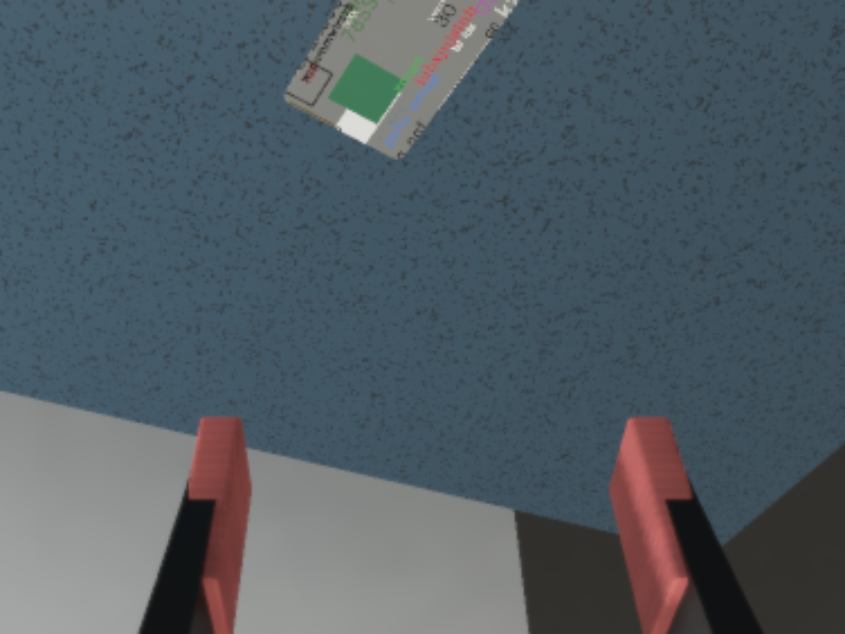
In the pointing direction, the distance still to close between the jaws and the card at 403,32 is 21 cm.
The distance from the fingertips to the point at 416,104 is 22 cm.
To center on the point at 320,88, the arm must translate left.
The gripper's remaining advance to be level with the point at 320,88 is 21 cm.
